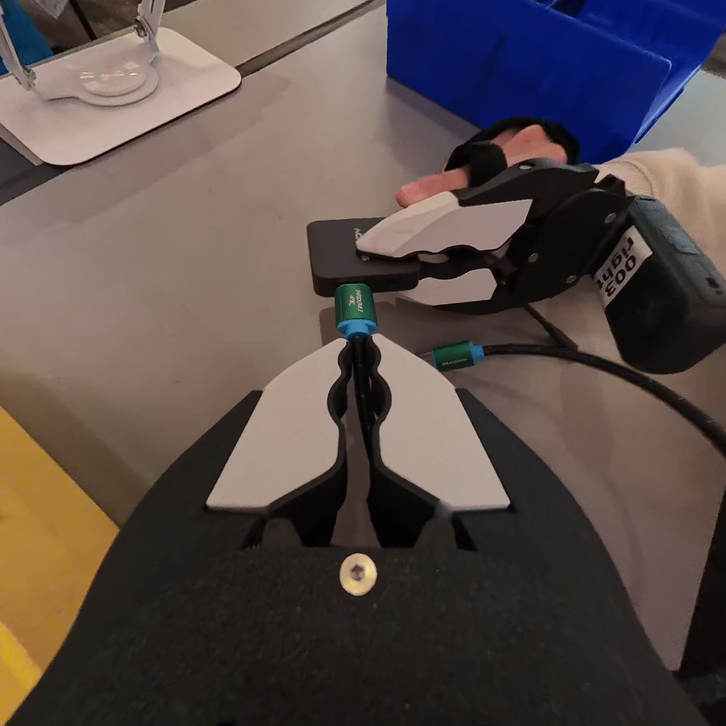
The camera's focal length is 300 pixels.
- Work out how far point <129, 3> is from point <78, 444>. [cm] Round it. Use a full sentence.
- The distance of point <129, 3> from point <78, 444> is about 275 cm.
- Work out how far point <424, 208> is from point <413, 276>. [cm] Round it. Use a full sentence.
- The distance of point <424, 208> from point <413, 276> is about 3 cm.
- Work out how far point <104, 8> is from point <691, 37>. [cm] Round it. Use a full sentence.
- The distance of point <104, 8> from point <691, 37> is about 270 cm.
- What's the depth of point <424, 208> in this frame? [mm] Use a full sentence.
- In this image, the depth of point <424, 208> is roughly 158 mm.
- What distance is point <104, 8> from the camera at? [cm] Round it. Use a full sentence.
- From the viewpoint of this photo, point <104, 8> is 165 cm away.
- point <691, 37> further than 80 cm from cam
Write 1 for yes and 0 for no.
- 0
